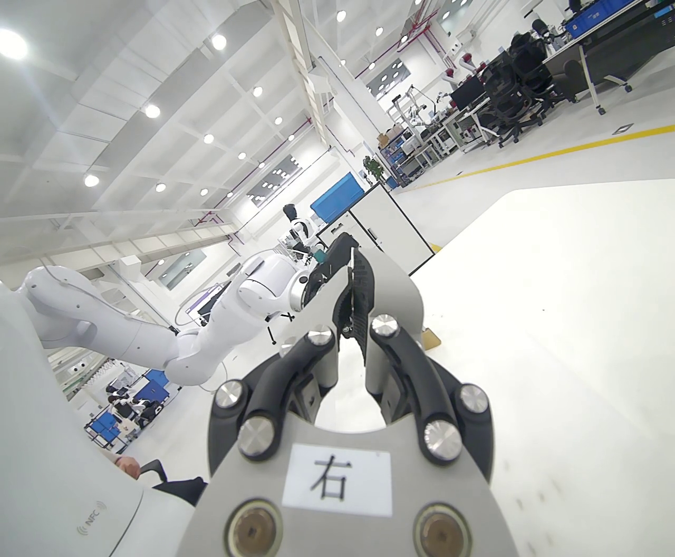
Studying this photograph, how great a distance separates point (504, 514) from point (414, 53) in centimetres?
815.3

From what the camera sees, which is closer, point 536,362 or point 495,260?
point 536,362

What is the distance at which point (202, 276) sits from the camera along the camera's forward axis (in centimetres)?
600.7

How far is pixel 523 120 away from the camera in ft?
11.73

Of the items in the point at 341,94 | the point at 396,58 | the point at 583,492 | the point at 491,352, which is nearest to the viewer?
the point at 583,492

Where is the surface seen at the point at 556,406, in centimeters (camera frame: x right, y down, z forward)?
(18.9, 12.2, 20.6)

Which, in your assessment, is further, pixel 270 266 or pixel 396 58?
pixel 396 58

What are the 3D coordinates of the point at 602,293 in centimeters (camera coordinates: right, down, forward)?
(27.9, 2.8, 24.9)

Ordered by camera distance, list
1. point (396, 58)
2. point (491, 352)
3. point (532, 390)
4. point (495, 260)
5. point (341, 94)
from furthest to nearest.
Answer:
point (396, 58) > point (341, 94) > point (495, 260) > point (491, 352) > point (532, 390)

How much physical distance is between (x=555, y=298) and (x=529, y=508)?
8.73 inches

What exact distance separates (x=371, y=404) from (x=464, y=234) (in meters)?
0.44

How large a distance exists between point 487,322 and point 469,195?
316.3cm

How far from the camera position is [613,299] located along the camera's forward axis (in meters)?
0.23

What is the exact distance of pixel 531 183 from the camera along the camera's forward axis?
2144 mm

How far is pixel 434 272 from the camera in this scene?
56.4 cm

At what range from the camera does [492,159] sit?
349.8cm

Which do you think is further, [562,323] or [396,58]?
[396,58]

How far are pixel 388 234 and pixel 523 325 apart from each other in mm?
2148

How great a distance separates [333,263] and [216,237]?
664.5 cm

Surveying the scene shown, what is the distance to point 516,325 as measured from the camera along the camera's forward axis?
0.30 m

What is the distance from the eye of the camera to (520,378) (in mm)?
250

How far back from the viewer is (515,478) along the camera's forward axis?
0.614 ft

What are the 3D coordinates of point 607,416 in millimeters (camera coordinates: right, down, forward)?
(205, 114, 172)
